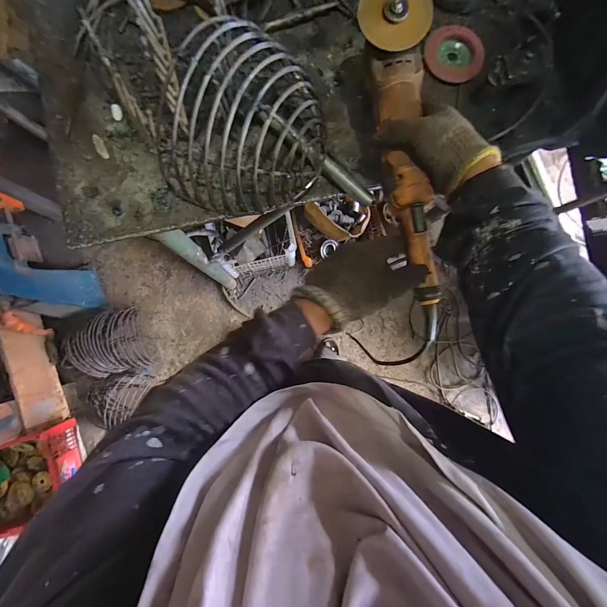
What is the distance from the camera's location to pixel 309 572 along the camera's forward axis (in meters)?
0.15

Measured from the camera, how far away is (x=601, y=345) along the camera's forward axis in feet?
0.74

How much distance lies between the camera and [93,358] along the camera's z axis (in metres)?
1.13

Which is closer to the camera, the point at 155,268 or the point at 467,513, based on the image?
the point at 467,513

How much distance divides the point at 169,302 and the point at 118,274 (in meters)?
0.26

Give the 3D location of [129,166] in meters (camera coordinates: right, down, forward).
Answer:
(-0.254, -0.201, 0.423)

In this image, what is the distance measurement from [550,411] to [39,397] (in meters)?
1.43

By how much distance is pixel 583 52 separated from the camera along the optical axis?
381mm

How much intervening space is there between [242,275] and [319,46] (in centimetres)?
93.1

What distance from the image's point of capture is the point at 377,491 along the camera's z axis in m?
0.19

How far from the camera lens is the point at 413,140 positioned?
1.092 ft

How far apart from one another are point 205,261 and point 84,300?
70.8cm

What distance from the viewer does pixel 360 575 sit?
0.15 m

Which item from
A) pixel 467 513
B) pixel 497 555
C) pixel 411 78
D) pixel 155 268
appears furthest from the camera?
pixel 155 268

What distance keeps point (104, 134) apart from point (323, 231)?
2.730 feet

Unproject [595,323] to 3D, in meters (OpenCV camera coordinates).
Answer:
(0.238, 0.016, 0.236)

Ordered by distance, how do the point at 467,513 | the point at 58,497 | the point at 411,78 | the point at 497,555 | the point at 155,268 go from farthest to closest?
1. the point at 155,268
2. the point at 411,78
3. the point at 58,497
4. the point at 467,513
5. the point at 497,555

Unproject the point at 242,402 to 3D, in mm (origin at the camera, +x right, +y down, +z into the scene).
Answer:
(-60, 97, 283)

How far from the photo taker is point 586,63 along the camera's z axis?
379 millimetres

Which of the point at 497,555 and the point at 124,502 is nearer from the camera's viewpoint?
the point at 497,555

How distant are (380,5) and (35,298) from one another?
126.2 cm

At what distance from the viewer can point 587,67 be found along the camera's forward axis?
0.38m

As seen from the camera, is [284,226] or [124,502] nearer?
[124,502]
